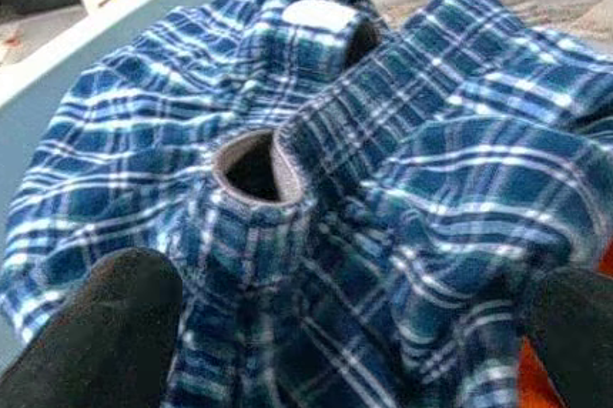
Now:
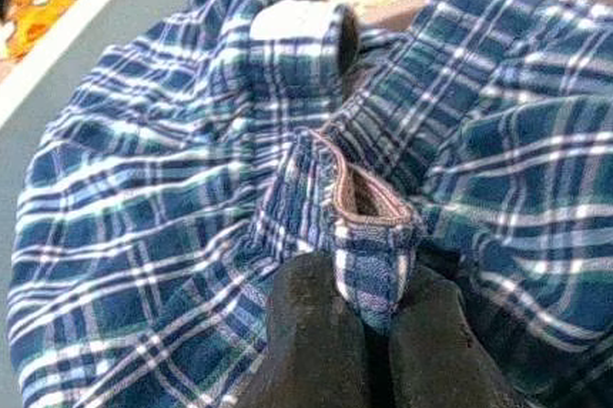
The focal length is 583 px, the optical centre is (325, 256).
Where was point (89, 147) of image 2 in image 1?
[125, 77]
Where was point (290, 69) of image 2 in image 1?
[304, 52]
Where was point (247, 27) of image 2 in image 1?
[281, 10]
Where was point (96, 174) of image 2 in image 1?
[119, 98]
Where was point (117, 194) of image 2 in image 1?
[130, 118]
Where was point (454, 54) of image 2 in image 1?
[431, 62]
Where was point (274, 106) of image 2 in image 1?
[284, 79]
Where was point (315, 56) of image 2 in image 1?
[327, 45]
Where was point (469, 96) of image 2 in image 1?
[436, 101]
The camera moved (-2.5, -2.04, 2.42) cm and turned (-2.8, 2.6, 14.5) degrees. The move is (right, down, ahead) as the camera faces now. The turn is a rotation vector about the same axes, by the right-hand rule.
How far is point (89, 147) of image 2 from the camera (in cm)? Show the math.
Match in image 1: (125, 77)
Lens distortion: small
Without the rotation = (125, 77) rotated by (2.8, -2.6, -14.5) degrees = (48, 103)
Parallax in y = 103 − 147 = -44 px
Pixels from centre = 103 − 256 = -153 px
Depth = (focal length × move down − pixels from centre × move ahead) / parallax = (583 × (-2.04) − (-153) × 2.42) / (-44) = (-1189.32 − (-370.26)) / (-44) = -819.06 / (-44) = 18.6 cm
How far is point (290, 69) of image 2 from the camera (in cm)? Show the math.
Match in image 1: (304, 52)
Lens distortion: small
Without the rotation = (304, 52) rotated by (2.8, -2.6, -14.5) degrees = (222, 34)
Parallax in x = 222 − 290 = -68 px
Pixels from centre = 222 − 325 = -103 px
Depth = (focal length × move right − pixels from centre × move ahead) / parallax = (583 × (-2.5) − (-103) × 2.42) / (-68) = (-1457.5 − (-249.26)) / (-68) = -1208.24 / (-68) = 17.8 cm
